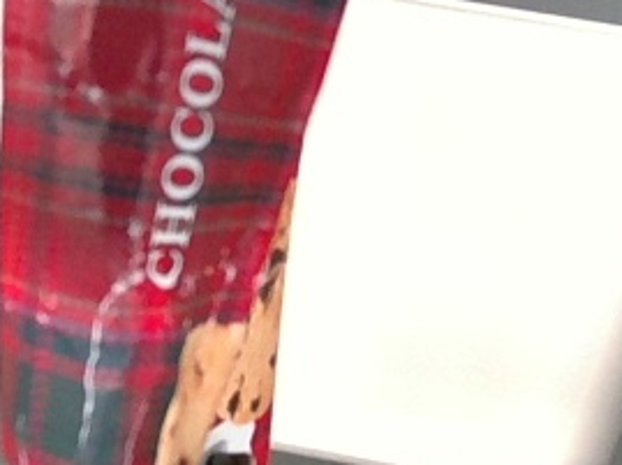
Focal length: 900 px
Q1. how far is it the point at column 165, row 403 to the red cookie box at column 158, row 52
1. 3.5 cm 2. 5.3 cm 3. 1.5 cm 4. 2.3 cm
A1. 1

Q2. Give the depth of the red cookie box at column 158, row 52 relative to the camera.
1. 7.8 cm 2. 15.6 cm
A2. 1

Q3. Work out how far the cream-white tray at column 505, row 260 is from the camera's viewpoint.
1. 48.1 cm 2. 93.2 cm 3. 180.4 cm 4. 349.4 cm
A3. 1

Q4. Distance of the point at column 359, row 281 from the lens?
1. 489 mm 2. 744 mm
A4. 1

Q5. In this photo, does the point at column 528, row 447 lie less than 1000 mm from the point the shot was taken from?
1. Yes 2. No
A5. 1

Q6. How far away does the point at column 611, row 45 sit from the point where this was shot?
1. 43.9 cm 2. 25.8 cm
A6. 1

